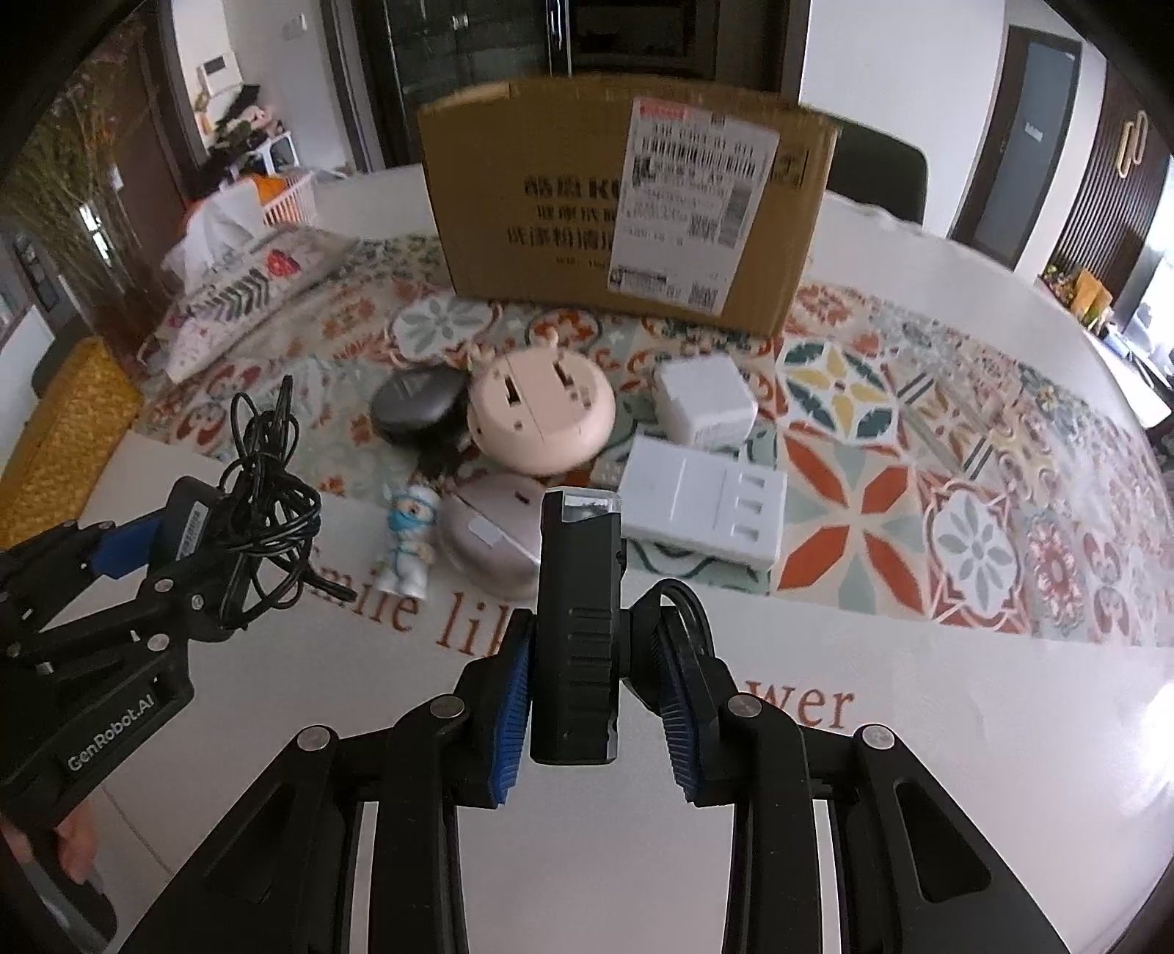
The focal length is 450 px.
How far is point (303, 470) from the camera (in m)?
0.234
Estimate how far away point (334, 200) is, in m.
0.511
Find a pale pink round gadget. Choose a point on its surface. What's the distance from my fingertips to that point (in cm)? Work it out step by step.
Where the fingertips would meet: at (597, 630), depth ≈ 12.9 cm
Pale pink round gadget: at (540, 405), depth ≈ 20.4 cm
Forward = object depth − fingertip depth = 20.4 − 12.9 = 7.5 cm
Right of the fingertips ≈ -2.6 cm
Down from the fingertips ≈ -8.2 cm
Total distance = √(forward² + right² + down²) = √(7.5² + (-2.6)² + (-8.2)²) = 11.4 cm
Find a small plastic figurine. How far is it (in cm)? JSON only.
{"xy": [409, 555], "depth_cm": 18.5}
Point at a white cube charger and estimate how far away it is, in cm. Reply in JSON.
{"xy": [706, 409], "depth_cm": 20.9}
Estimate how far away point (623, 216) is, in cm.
22.0
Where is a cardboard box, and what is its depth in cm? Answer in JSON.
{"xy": [523, 160], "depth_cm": 19.7}
